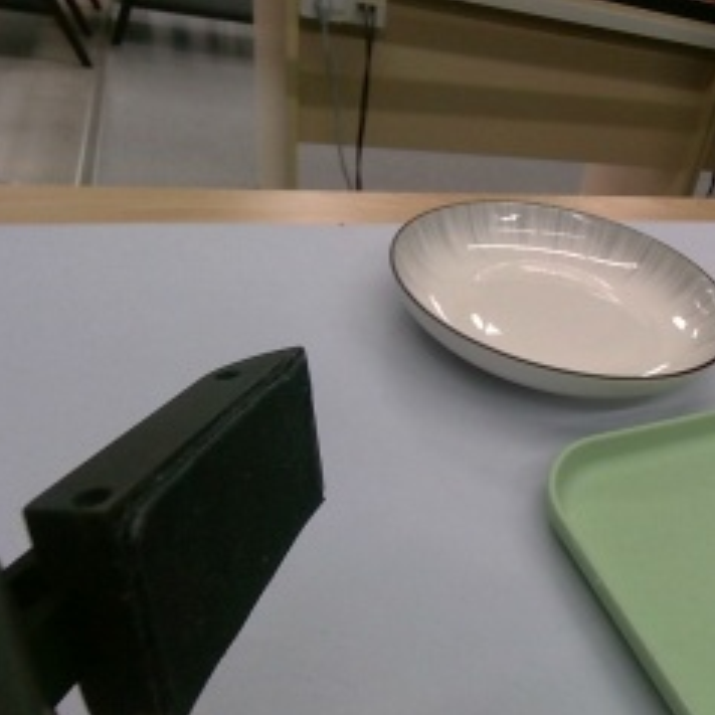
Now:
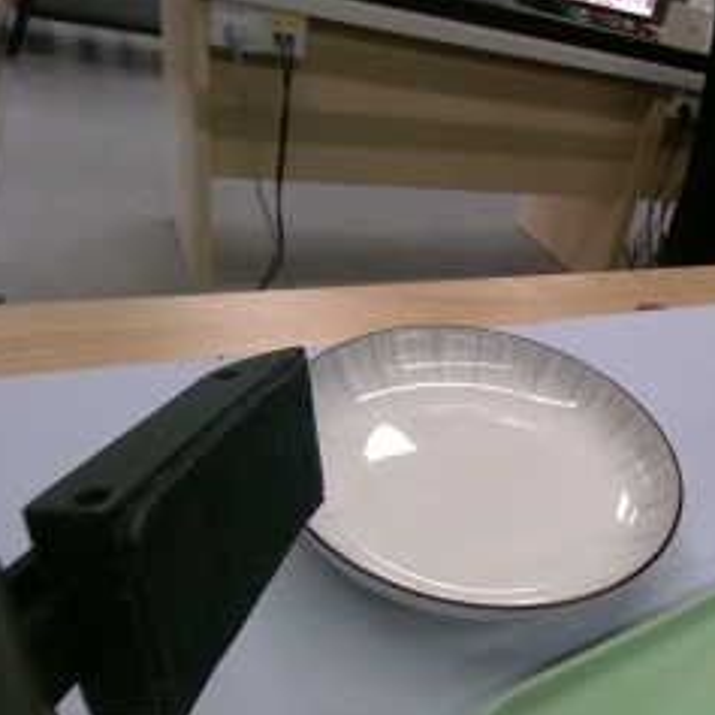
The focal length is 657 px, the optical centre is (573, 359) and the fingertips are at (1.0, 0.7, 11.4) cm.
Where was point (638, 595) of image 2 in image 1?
[693, 404]
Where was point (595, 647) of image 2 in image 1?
[654, 430]
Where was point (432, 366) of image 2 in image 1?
[519, 233]
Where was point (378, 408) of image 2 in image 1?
[473, 259]
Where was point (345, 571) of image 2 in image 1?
[444, 342]
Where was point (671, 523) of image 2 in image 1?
out of view
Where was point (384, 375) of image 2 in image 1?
[477, 236]
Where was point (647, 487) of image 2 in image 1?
[705, 317]
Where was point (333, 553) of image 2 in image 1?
[438, 323]
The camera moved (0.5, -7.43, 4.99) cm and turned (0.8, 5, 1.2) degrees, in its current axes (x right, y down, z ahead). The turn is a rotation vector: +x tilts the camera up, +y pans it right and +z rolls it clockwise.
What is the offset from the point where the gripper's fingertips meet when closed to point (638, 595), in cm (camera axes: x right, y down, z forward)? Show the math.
Same point in image 1: (693, 404)
Lens distortion: small
Without the rotation = (693, 404) rotated by (-0.8, -5, -1.2) degrees = (636, 411)
Parallax in y = 411 - 595 = -184 px
Pixels from centre = 411 - 359 = 52 px
Depth = (focal length · move down - pixels from centre · move ahead) / parallax = (657 · (-7.43) - 52 · 4.99) / (-184) = (-4881.51 - 259.48) / (-184) = -5140.99 / (-184) = 27.9 cm
Right of the camera = (x - centre x) · depth / focal length = (638 - 573) · 27.9 / 657 = 2.8 cm
Down from the camera = (y - centre y) · depth / focal length = (595 - 359) · 27.9 / 657 = 10.0 cm
Offset = (right, down, depth) - fingertips = (2.8, 10.0, 27.9) - (1.0, 0.7, 11.4) = (1.8, 9.3, 16.5) cm
Between the fingers? no
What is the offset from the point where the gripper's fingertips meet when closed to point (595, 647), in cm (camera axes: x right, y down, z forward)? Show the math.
Same point in image 1: (654, 430)
Lens distortion: small
Without the rotation = (654, 430) rotated by (-0.8, -5, -1.2) degrees = (598, 438)
Parallax in y = 438 - 647 = -209 px
Pixels from centre = 438 - 359 = 79 px
Depth = (focal length · move down - pixels from centre · move ahead) / parallax = (657 · (-7.43) - 79 · 4.99) / (-209) = (-4881.51 - 394.21) / (-209) = -5275.72 / (-209) = 25.2 cm
Right of the camera = (x - centre x) · depth / focal length = (595 - 573) · 25.2 / 657 = 0.8 cm
Down from the camera = (y - centre y) · depth / focal length = (647 - 359) · 25.2 / 657 = 11.0 cm
Offset = (right, down, depth) - fingertips = (0.8, 11.0, 25.2) - (1.0, 0.7, 11.4) = (-0.2, 10.3, 13.8) cm
Between the fingers? no
